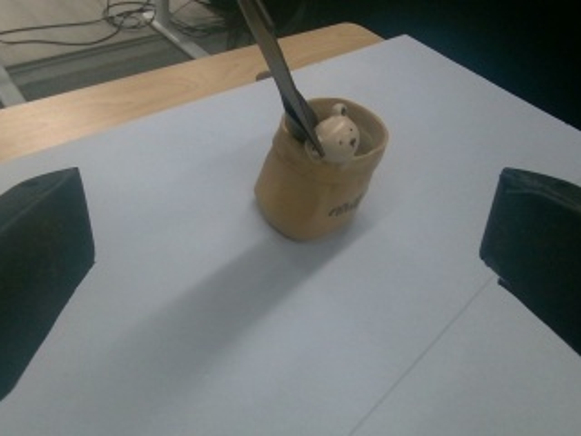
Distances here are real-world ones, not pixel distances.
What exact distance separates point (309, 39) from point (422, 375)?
496 millimetres

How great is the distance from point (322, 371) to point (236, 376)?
5.1 cm

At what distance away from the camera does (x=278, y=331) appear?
9.69 inches

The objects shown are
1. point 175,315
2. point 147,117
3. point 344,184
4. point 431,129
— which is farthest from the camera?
point 431,129

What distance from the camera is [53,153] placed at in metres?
0.30

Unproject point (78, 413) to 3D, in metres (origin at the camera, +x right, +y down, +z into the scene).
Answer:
(-0.107, 0.099, 0.191)

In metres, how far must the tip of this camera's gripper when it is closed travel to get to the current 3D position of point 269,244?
0.18

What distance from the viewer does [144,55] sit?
1.62 metres

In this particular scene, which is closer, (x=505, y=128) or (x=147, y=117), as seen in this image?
(x=147, y=117)

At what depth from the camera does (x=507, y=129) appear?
474 millimetres

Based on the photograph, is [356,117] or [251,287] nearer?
[251,287]

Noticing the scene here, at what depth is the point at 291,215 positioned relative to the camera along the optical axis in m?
0.28

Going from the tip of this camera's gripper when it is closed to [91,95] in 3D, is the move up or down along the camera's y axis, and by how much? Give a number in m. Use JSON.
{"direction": "up", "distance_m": 0.123}

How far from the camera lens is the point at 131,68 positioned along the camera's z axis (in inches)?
60.59

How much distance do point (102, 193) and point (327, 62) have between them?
0.33 meters

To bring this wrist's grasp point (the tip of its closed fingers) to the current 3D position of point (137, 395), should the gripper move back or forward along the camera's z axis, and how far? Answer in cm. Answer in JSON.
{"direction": "forward", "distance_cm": 9.5}

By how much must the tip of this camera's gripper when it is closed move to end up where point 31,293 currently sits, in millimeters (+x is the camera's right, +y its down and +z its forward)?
(-41, 18, -43)

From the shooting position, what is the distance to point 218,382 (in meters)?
0.22

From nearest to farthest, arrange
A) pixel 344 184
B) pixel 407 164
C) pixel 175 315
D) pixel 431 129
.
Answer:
1. pixel 175 315
2. pixel 344 184
3. pixel 407 164
4. pixel 431 129

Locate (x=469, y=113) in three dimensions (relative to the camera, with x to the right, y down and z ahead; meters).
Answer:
(0.210, -0.124, 0.482)

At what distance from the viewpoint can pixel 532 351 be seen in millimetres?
278

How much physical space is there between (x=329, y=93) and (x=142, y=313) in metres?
0.32

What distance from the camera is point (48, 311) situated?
6.9 cm

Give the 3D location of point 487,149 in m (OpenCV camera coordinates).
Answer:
(0.209, -0.073, 0.435)

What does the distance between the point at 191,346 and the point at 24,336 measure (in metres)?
0.17

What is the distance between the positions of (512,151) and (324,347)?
333mm

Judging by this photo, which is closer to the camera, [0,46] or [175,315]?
[175,315]
